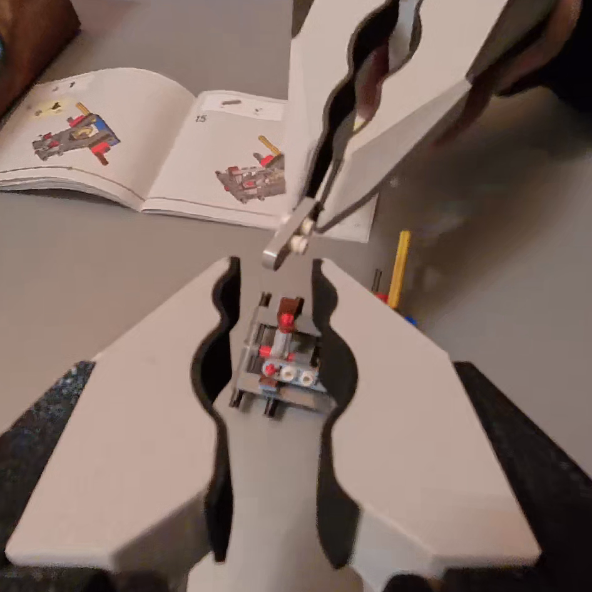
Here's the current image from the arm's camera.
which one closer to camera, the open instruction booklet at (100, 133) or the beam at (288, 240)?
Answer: The beam.
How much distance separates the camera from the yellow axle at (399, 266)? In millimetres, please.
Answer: 228 mm.
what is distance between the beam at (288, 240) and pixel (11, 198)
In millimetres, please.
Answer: 249 mm.
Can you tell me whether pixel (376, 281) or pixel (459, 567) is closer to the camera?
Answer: Pixel (459, 567).
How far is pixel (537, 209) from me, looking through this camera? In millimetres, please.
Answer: 277 mm.
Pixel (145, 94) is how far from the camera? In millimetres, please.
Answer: 327 mm.
